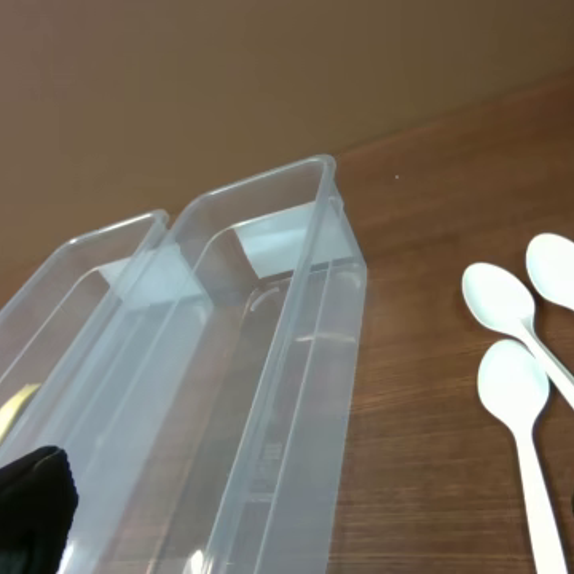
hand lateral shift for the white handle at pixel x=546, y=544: 9.4 centimeters right
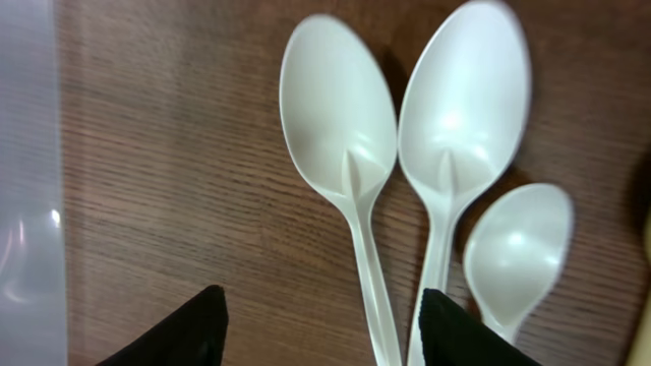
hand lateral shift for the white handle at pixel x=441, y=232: 4.5 centimeters right
